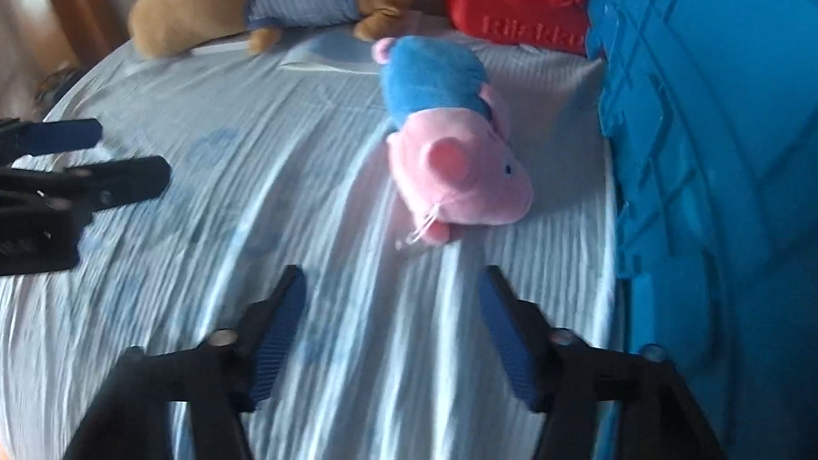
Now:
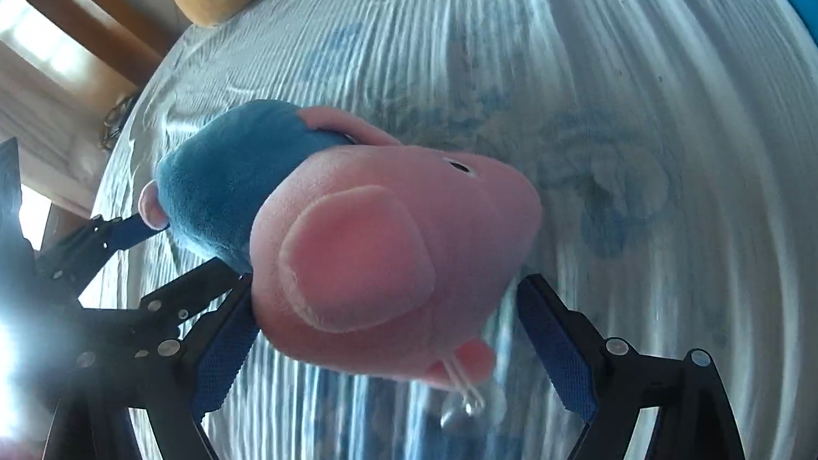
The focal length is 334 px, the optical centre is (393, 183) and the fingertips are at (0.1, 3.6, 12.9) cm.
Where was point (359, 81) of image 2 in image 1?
[215, 184]
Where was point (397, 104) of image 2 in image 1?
[228, 217]
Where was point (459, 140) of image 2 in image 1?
[241, 263]
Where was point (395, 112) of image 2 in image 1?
[224, 222]
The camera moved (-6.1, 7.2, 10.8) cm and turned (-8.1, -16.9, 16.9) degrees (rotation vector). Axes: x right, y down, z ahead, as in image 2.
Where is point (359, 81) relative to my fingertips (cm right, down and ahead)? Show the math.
Same point in image 1: (215, 184)
Lens distortion: too large to triangulate
Depth ≈ 23.9 cm
Right of the camera ≈ -2.5 cm
Down from the camera ≈ -7.6 cm
Offset = (right, down, depth) - fingertips = (-2.5, -7.6, 23.9) - (0.1, 3.6, 12.9) = (-2.6, -11.2, 11.0) cm
If I closed now, would that point be between the fingertips? no
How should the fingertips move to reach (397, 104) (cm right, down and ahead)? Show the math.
Same point in image 1: (228, 217)
Lens distortion: too large to triangulate
Depth ≈ 21.4 cm
Right of the camera = (x - centre x) · depth / focal length = (397 - 393) · 21.4 / 334 = 0.3 cm
Down from the camera = (y - centre y) · depth / focal length = (104 - 183) · 21.4 / 334 = -5.1 cm
Offset = (right, down, depth) - fingertips = (0.3, -5.1, 21.4) - (0.1, 3.6, 12.9) = (0.2, -8.7, 8.5) cm
If I closed now, would that point be between the fingertips? no
